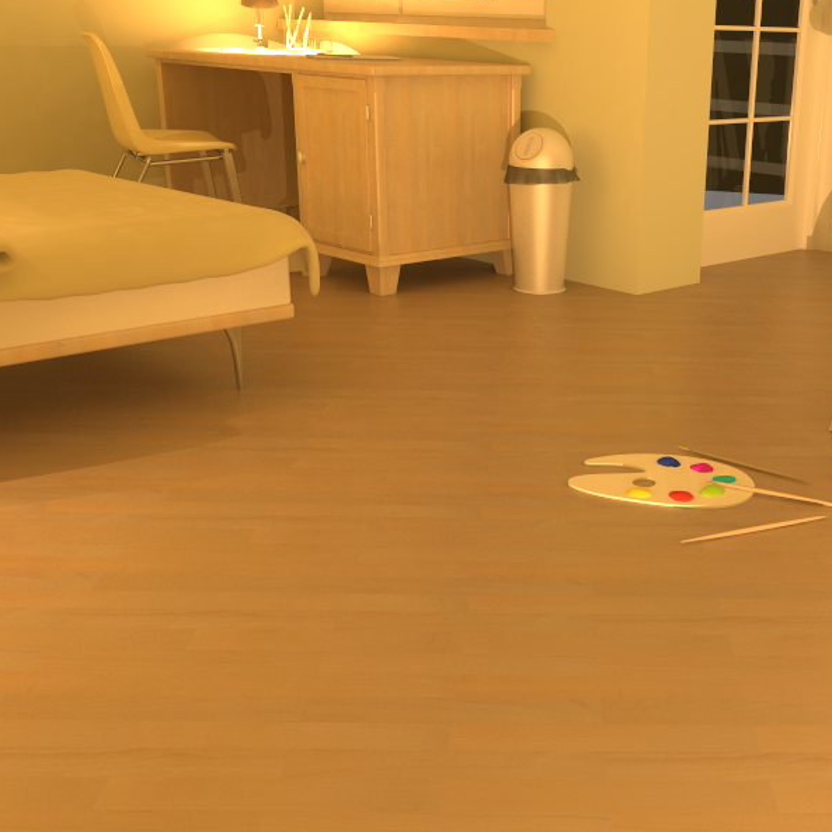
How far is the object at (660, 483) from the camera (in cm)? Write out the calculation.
Opposite edges: (569, 479), (753, 492)
Real size ≈ 37.6 cm
Size in the image = √((753 − 569)² + (492 − 479)²) = 184 px
Focal length ≈ 1240 px
Distance = focal length × real size / size in the image = 1240 × 37.6 / 184 = 253.4 cm
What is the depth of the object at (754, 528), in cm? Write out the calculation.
Opposite edges: (681, 541), (828, 517)
Real size ≈ 27.5 cm
Size in the image = √((828 − 681)² + (541 − 517)²) = 149 px
Distance = focal length × real size / size in the image = 1240 × 27.5 / 149 = 228.9 cm
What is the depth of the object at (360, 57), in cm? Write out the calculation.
Opposite edges: (313, 56), (400, 59)
Real size ≈ 30.7 cm
Size in the image = √((400 − 313)² + (59 − 56)²) = 87 px
Distance = focal length × real size / size in the image = 1240 × 30.7 / 87 = 437.6 cm
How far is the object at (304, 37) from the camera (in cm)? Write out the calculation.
Opposite edges: (282, 49), (331, 49)
Real size ≈ 19.4 cm
Size in the image = 331 − 282 = 49 px
Distance = focal length × real size / size in the image = 1240 × 19.4 / 49 = 490.9 cm
